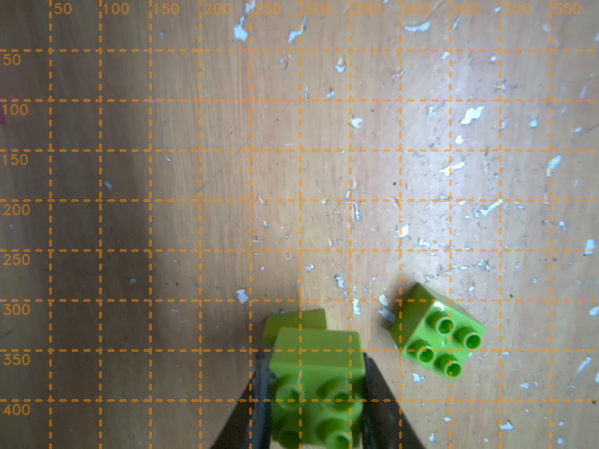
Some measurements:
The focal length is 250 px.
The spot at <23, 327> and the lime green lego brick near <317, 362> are 16.5 cm apart.
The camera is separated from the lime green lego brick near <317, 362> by 7.9 cm.
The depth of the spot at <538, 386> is 14.4 cm.
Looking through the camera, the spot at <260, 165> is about 12.6 cm away.
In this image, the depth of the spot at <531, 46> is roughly 11.5 cm.
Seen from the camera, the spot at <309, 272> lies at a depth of 13.4 cm.
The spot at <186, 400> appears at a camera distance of 14.8 cm.
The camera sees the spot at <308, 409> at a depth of 7.8 cm.
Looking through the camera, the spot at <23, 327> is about 14.1 cm away.
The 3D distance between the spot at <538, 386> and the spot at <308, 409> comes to 16.2 cm.
